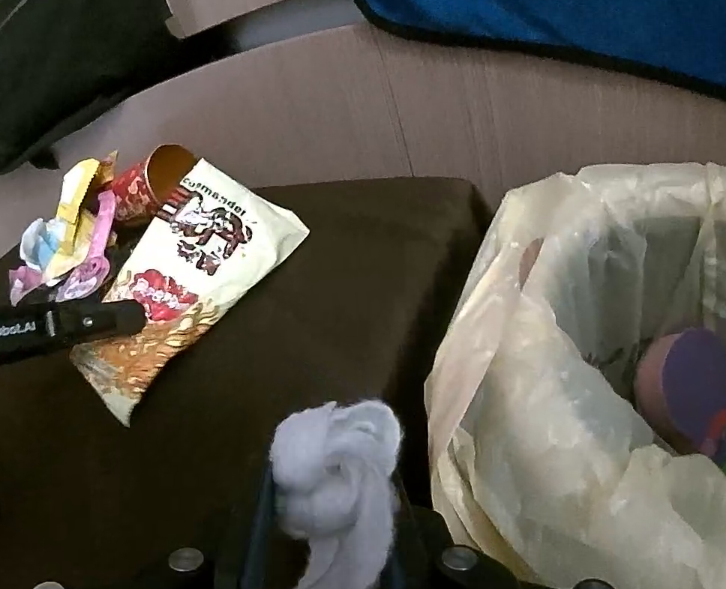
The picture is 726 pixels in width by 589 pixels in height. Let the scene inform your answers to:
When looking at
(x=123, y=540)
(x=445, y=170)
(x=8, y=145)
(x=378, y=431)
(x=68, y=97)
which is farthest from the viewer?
(x=8, y=145)

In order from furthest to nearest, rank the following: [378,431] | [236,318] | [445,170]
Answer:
[445,170] → [236,318] → [378,431]

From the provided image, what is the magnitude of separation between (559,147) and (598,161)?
2.7 cm

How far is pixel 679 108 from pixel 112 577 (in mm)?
365

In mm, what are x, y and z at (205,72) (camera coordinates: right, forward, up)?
(-119, 322, 181)

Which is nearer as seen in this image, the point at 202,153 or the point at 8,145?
the point at 202,153

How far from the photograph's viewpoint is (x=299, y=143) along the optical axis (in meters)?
0.340

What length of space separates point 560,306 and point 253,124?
277mm

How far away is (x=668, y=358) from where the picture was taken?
229mm

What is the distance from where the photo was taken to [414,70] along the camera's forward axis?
27.0 centimetres

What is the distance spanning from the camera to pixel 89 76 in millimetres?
333

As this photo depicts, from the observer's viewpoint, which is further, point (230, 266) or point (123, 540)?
point (230, 266)

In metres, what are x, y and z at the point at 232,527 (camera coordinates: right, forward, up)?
(-0.026, 0.082, -0.047)

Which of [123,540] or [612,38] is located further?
[612,38]

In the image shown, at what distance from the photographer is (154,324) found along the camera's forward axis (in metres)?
0.223

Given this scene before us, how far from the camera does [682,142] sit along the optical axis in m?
0.222

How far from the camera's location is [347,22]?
268 millimetres

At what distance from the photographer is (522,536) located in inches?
4.24

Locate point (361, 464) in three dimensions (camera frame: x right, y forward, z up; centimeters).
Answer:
(0.0, 10.2, -3.9)

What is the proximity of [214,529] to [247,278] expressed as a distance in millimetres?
182

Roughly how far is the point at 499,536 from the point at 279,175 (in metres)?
0.322

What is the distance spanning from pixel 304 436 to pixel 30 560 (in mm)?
150

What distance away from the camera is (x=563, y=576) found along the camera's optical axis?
97 mm
